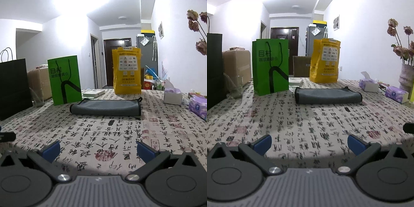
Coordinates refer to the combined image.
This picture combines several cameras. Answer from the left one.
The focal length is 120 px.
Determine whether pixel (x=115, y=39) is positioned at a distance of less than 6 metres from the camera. yep
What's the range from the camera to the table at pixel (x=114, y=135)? The table at pixel (x=114, y=135) sits about 32.7 centimetres away.
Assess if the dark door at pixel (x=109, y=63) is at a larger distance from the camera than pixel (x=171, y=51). yep
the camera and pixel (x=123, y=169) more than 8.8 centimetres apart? yep
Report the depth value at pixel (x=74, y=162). I'd estimate 23.1 centimetres.
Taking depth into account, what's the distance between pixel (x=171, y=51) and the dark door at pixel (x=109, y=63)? About 352.8 centimetres apart.
